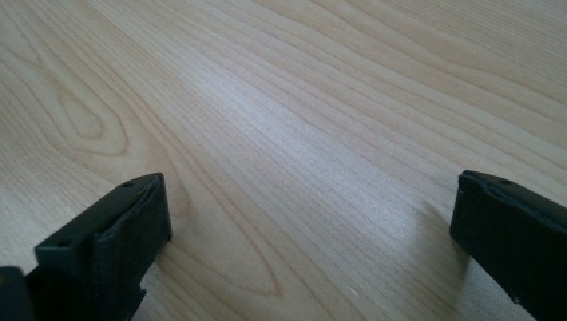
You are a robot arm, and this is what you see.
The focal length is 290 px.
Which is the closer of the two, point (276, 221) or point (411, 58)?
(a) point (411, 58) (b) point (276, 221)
b
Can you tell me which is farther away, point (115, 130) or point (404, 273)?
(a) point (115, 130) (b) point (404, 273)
a
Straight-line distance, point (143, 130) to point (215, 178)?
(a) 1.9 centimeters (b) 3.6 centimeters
b
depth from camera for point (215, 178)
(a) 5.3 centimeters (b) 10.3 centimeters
b
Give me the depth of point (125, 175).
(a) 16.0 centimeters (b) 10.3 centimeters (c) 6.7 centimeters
b
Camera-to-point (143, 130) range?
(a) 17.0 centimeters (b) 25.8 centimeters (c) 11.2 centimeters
c
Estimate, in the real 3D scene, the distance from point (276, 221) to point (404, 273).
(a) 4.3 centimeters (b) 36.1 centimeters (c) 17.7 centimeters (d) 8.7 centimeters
a
